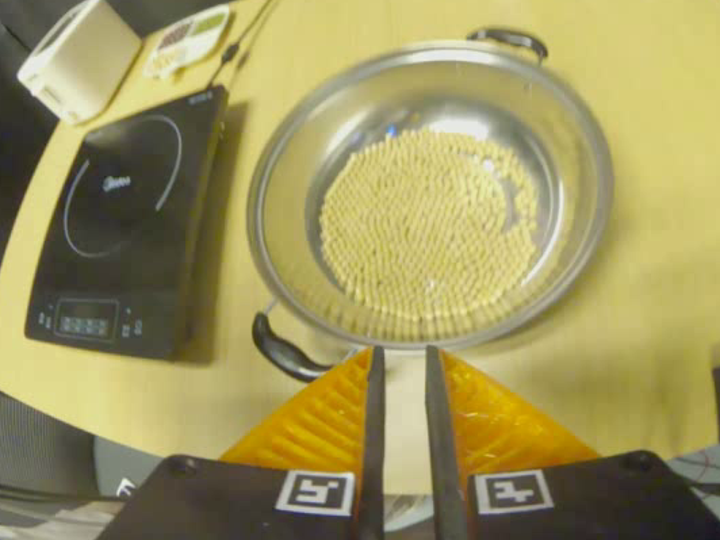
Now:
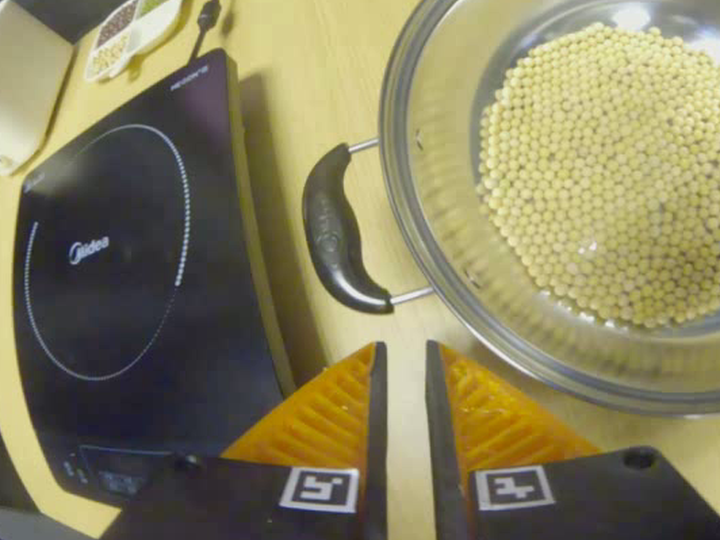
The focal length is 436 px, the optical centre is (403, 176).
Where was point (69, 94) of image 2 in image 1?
[130, 79]
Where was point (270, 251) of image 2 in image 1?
[211, 208]
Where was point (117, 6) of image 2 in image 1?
[178, 20]
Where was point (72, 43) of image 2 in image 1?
[141, 39]
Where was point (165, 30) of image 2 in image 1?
[203, 53]
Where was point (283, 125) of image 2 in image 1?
[246, 144]
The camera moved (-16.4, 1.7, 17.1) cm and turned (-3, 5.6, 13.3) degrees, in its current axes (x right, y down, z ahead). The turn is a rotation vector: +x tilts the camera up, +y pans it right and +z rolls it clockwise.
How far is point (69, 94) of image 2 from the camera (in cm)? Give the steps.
In image 1: (130, 79)
Lens distortion: too large to triangulate
Depth ≈ 47.3 cm
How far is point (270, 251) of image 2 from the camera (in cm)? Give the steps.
In image 1: (211, 208)
Lens distortion: too large to triangulate
Depth ≈ 27.2 cm
